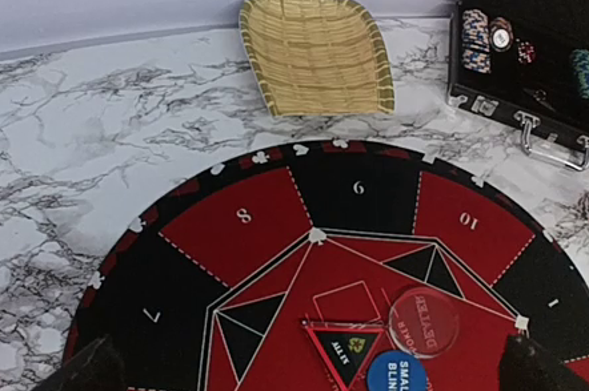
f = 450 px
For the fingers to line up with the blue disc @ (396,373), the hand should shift 0.068m to the right.
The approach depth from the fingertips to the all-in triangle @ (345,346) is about 0.159m.
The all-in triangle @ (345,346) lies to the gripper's right.
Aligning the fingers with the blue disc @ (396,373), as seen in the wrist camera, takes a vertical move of 0.207m down.
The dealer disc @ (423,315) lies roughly 0.279m from the fingertips.
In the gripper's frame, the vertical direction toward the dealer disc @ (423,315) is down.
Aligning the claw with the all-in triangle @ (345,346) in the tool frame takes 0.029m to the right and 0.192m down.
